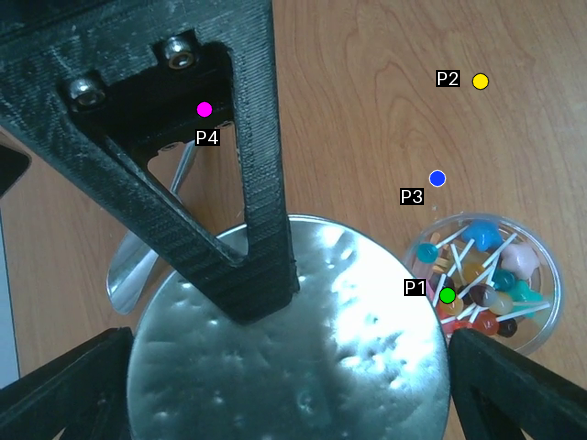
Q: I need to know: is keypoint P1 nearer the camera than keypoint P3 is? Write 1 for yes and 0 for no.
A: 1
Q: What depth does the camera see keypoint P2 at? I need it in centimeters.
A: ~25.0 cm
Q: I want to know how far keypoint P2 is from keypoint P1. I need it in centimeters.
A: ~15.2 cm
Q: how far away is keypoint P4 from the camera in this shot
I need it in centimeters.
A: ~10.5 cm
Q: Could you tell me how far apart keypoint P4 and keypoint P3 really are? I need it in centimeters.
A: ~20.5 cm
